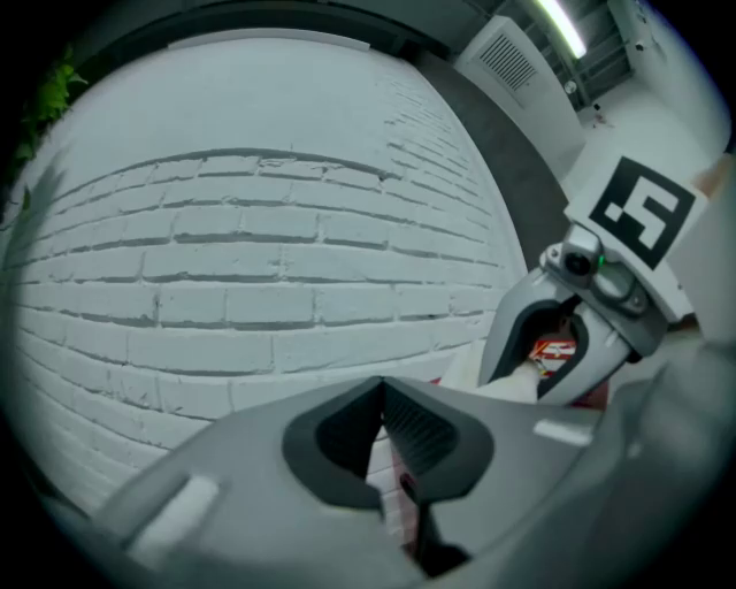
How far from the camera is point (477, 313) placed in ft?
1.185

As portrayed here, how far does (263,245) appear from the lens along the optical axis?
223 millimetres

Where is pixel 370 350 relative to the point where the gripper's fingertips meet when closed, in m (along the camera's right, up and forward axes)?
(-0.012, -0.034, 0.144)

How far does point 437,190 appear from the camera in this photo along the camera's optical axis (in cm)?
40.0

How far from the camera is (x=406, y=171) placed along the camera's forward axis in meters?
0.371

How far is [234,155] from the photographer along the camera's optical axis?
0.723 feet

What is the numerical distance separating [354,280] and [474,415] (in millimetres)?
235

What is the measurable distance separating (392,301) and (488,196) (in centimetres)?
57.1

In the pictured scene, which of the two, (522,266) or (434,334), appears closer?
(434,334)

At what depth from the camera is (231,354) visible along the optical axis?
182 mm

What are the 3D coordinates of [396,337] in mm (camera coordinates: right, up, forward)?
(37, -73, 274)

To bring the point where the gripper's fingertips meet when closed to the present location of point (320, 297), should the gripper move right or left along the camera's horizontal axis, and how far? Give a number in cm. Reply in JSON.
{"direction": "left", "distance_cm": 8.4}

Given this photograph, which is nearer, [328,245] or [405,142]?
[328,245]

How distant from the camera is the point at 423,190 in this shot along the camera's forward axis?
37.7cm

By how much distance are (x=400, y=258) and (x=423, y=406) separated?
268 mm

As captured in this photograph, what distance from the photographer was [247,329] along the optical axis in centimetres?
19.7

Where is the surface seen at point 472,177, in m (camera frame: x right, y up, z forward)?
(0.352, 0.412, 0.506)

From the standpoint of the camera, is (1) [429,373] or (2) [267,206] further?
(1) [429,373]

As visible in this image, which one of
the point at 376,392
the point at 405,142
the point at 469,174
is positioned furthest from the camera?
the point at 469,174

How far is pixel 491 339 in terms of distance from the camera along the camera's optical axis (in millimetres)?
121

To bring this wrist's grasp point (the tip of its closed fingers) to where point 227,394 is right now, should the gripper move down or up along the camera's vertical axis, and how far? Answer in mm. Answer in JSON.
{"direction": "down", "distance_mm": 80}

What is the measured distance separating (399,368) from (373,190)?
13.17 inches

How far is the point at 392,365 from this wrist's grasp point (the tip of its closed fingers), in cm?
16.6

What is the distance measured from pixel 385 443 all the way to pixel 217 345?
28.6 centimetres

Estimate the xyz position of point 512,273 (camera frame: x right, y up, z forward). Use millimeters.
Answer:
(430, 60, 453)

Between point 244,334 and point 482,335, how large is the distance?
17.73 inches

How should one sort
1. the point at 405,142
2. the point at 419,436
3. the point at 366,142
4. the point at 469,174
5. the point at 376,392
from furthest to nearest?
the point at 469,174, the point at 405,142, the point at 366,142, the point at 376,392, the point at 419,436
